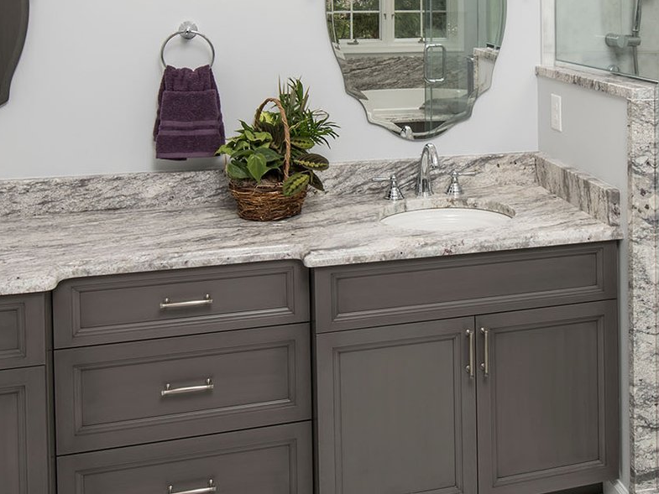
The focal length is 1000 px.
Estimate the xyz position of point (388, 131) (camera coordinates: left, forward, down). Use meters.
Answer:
(-0.19, 3.10, -0.36)

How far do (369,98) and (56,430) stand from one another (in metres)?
1.32

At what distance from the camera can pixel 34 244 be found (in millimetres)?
2624

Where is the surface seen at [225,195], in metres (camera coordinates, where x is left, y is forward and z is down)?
(0.30, 3.02, -0.16)

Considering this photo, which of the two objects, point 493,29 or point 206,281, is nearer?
point 206,281

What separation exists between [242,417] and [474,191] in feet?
3.57

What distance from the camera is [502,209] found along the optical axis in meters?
2.87

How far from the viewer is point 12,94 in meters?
2.89

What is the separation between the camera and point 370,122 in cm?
308

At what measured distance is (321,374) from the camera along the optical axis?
8.19ft

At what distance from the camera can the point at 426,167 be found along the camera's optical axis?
3.02m

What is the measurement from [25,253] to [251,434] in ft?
2.31

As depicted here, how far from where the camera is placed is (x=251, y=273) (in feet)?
8.11

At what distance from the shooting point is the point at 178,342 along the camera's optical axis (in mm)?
2461

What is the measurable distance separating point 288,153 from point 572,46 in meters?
0.97

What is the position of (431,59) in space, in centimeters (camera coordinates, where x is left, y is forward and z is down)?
(-32, 308, -59)

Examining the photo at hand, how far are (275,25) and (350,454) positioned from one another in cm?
127

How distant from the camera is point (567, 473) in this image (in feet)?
8.75

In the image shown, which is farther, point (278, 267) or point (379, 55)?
point (379, 55)

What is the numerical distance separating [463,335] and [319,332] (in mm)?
370

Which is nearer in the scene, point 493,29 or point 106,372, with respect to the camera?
point 106,372
